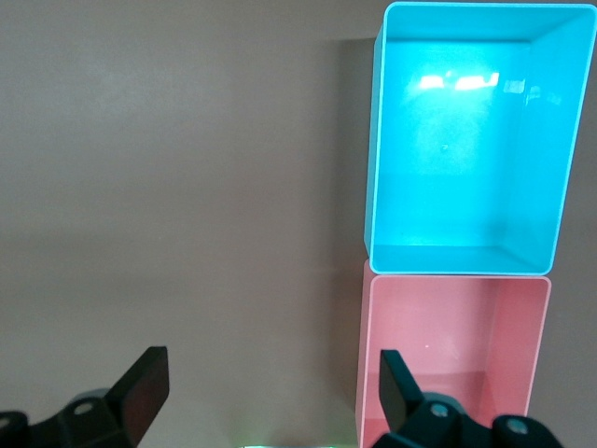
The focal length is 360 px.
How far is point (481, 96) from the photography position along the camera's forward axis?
1.682 feet

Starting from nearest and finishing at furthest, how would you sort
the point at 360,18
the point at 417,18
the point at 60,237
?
1. the point at 417,18
2. the point at 360,18
3. the point at 60,237

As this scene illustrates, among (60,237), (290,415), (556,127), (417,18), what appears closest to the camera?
(417,18)

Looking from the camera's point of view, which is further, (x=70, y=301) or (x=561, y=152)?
(x=70, y=301)

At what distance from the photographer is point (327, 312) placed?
58.8 centimetres

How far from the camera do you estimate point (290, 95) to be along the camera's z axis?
0.511 metres

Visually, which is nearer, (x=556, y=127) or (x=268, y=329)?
(x=556, y=127)

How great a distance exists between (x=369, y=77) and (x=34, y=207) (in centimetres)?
53.6

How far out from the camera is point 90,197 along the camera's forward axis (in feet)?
1.775

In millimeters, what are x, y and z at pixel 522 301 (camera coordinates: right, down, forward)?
(323, 111, 521)

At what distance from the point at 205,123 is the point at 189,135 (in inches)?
1.16

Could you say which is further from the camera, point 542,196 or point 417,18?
point 542,196

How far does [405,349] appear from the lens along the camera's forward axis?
0.602m

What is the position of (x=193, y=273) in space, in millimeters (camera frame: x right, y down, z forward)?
(-170, 77, 570)

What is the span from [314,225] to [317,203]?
0.110ft

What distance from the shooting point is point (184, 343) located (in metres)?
0.598

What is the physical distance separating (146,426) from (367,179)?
0.457 metres

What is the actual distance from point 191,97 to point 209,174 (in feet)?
0.361

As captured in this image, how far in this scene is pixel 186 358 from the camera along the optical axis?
605mm

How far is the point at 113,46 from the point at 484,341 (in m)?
0.726

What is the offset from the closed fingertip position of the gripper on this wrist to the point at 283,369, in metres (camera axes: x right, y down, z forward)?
(-0.019, 0.184, 0.447)

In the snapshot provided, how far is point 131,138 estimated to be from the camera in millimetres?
522

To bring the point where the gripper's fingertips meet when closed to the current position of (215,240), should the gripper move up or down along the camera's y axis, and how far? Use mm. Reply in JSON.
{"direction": "up", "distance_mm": 37}

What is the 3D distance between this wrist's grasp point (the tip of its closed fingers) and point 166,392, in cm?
4.8

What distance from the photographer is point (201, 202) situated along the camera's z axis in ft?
1.786

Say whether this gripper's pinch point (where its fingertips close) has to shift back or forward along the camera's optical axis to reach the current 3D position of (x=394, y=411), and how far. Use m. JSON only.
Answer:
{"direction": "back", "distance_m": 0.039}

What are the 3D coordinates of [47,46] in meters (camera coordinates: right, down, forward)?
(-0.350, -0.247, 0.494)
